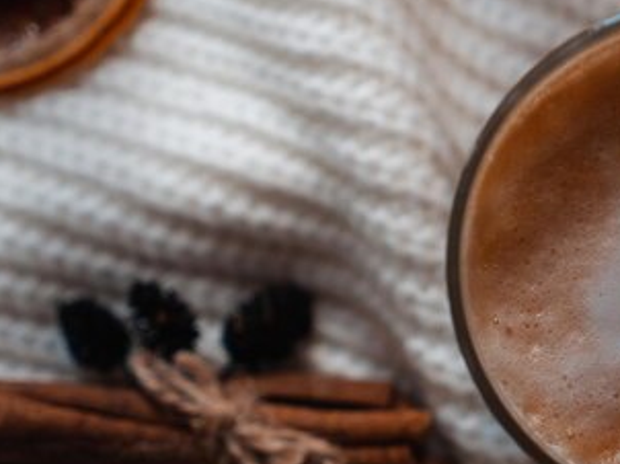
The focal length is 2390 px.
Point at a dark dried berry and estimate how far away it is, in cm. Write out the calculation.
Pixel: (269, 325)
Endpoints: (230, 358), (308, 292)
Apparent span = √((308 - 230)² + (358 - 292)²) = 102 px
Physical span ≈ 1.8 cm
Depth = focal length · physical span / apparent span = 2390 · 1.8 / 102 = 42.2 cm
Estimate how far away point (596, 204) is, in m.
0.37
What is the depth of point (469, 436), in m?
0.41
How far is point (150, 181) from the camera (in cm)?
41.5
